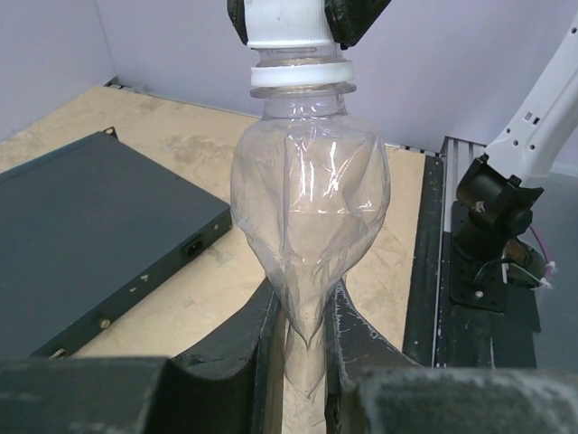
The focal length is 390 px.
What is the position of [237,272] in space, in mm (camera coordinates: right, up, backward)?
(-64, -72, -514)

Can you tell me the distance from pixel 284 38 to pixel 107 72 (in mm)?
915

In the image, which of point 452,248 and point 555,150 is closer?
point 555,150

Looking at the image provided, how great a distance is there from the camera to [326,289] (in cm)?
11.4

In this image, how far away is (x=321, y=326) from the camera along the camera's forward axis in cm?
11.6

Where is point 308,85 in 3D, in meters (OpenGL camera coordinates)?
(0.006, 0.037, -0.111)

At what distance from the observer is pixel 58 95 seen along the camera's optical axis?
789 millimetres

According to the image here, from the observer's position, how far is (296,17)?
0.345ft

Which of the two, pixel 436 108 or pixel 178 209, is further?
pixel 436 108

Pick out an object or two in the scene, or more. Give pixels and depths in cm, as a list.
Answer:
- held bottle (311, 181): 11.0 cm

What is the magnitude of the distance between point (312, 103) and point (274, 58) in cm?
1.7

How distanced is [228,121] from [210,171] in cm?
16.1

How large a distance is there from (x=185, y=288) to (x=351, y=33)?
437 mm

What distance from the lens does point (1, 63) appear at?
67.6cm

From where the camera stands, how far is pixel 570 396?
2.9cm

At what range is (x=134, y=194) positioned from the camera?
552 millimetres

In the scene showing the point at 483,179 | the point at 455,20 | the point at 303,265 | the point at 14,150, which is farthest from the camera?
the point at 14,150

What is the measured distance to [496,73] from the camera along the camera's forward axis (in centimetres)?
63.7
